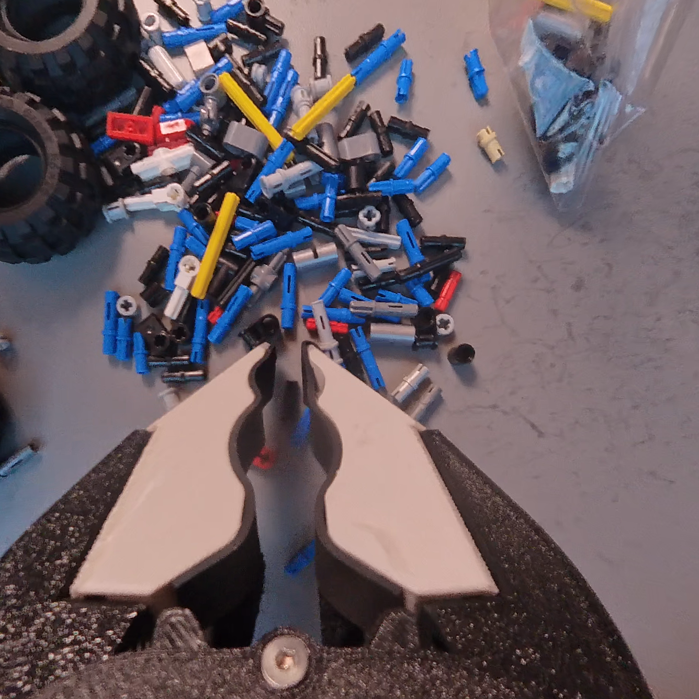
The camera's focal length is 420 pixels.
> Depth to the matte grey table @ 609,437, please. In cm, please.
16.7
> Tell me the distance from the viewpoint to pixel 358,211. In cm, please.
16.4
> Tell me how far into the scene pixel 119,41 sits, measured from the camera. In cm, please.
14.8
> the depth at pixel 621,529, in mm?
163
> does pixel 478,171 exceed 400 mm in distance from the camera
No.
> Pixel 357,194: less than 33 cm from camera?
Yes.
